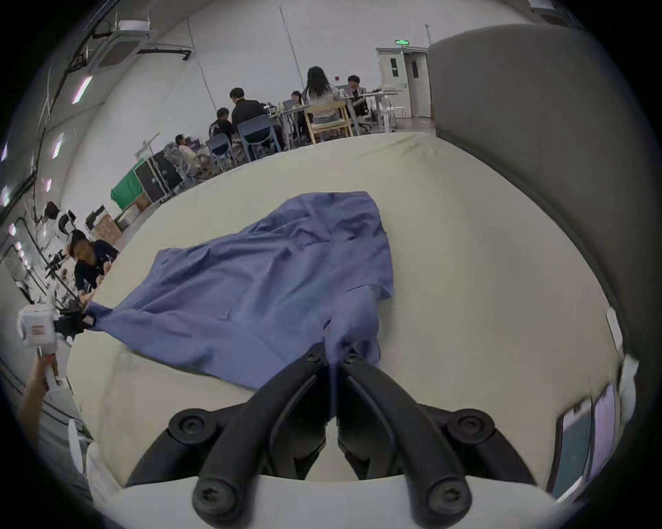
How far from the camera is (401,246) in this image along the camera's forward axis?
30.7cm

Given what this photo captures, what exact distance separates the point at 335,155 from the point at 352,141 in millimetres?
239

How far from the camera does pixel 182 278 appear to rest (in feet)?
1.115

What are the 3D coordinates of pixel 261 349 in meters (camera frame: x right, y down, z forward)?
(-0.072, 0.088, 0.186)

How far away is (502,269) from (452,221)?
0.135 metres

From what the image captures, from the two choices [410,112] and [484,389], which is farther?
[410,112]

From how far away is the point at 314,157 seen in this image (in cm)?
76.2

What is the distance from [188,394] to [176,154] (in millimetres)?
4090

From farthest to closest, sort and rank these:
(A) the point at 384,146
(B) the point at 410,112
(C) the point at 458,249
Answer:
(B) the point at 410,112, (A) the point at 384,146, (C) the point at 458,249

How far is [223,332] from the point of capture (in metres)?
0.205

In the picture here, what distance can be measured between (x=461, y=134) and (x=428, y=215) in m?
0.611

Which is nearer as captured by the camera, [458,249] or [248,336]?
[248,336]

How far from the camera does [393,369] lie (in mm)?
188

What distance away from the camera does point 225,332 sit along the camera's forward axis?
0.673 feet

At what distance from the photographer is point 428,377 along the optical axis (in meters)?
0.171

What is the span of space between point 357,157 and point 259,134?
2.338 m

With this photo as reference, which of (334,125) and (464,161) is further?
(334,125)

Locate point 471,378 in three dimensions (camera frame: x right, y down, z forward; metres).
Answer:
(0.153, 0.123, 0.154)

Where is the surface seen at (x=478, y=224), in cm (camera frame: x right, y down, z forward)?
(28.2, -7.7, 30.2)

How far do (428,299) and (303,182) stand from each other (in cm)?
50.6

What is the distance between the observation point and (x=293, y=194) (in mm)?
527

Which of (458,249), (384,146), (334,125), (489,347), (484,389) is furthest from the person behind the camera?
(334,125)

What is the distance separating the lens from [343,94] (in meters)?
2.143
